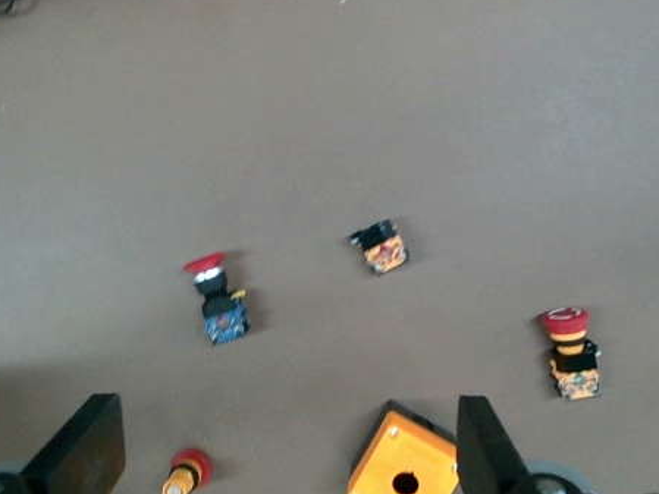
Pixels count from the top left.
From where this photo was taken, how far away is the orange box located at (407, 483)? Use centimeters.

47.9

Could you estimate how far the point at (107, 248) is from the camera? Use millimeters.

546

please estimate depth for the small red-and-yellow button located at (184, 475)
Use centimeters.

52.5

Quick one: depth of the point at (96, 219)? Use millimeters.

545

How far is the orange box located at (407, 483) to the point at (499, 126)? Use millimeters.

318

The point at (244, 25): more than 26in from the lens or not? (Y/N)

N

